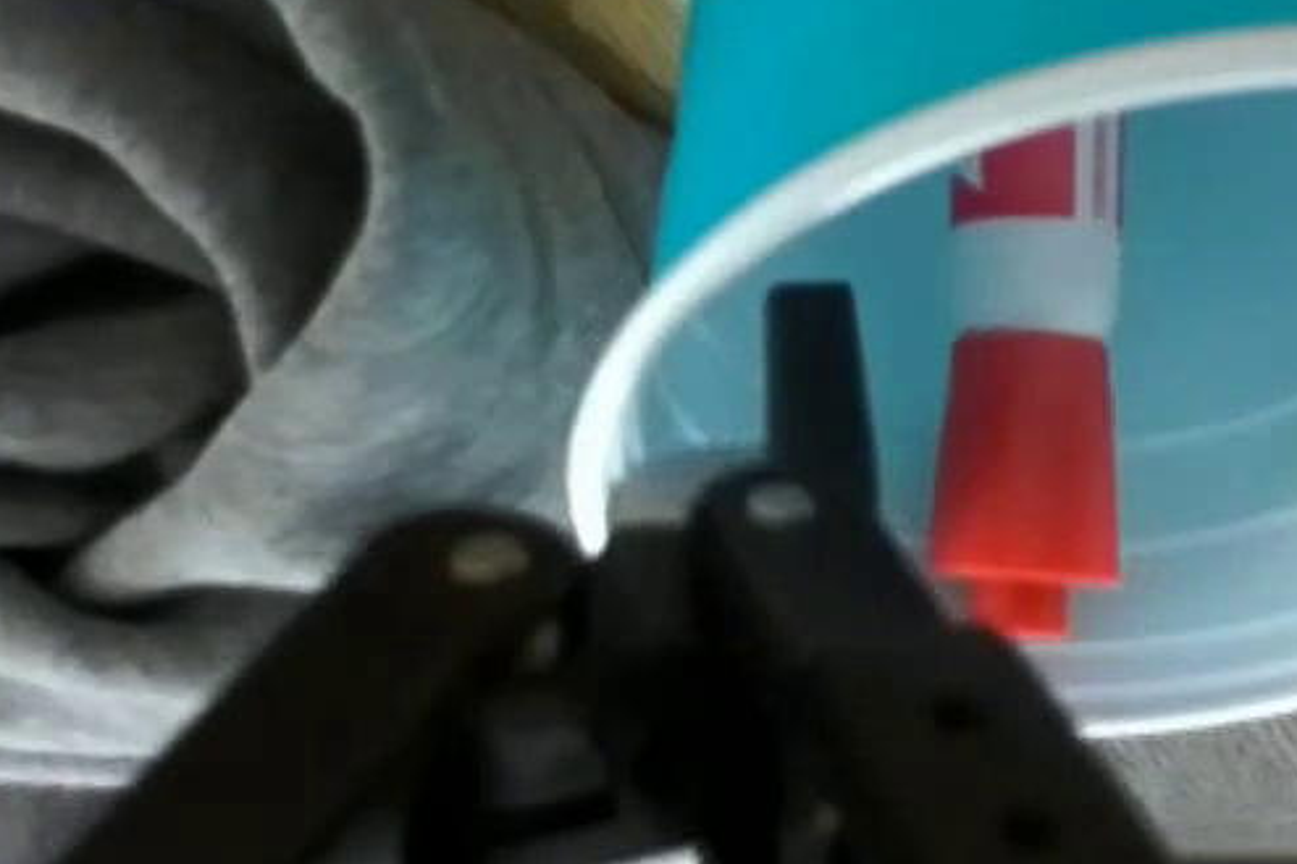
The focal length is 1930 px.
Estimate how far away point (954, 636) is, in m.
0.104
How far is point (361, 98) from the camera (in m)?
0.176
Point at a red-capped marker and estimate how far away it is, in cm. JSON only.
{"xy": [1022, 447], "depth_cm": 18.2}
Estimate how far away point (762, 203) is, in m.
0.127
